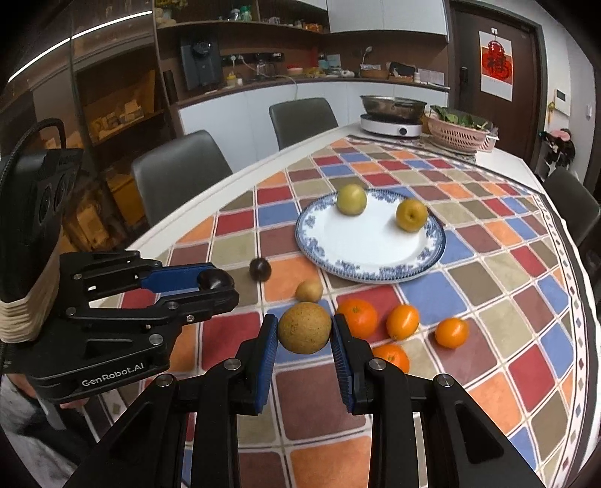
Query: Camera-to-pixel (x=316, y=74) range, in millimeters? Reply in plain English.
Result: 1519 millimeters from the camera.
Query: At what distance from the camera does pixel (x=302, y=312) appear, in millimeters? Reply in plain English.
Result: It's about 107 millimeters away.
Query: Distance from camera to pixel (x=206, y=217): does it exceed 700 millimeters?
Result: no
Query: Measure the straight-line distance from pixel (x=390, y=241) to pixel (x=316, y=74). (Unit: millimeters) Reply in plain English.
Result: Approximately 1971 millimeters.
Query: How far away from the viewer does pixel (x=390, y=241) sit, in millimeters? Reply in plain English.
Result: About 306 millimeters from the camera.
Query: What's the distance from my viewpoint to pixel (x=279, y=230), in millimeters? Reply in plain English.
Result: Depth: 354 millimeters.
Query: Estimate the camera's range to pixel (x=149, y=183). (Unit: millimeters) Reply in plain English.
Result: The depth is 692 millimeters.
Query: For this image, determine the depth of pixel (x=147, y=235). (Unit: millimeters) Reply in plain English.
Result: It's roughly 399 millimeters from the lens.
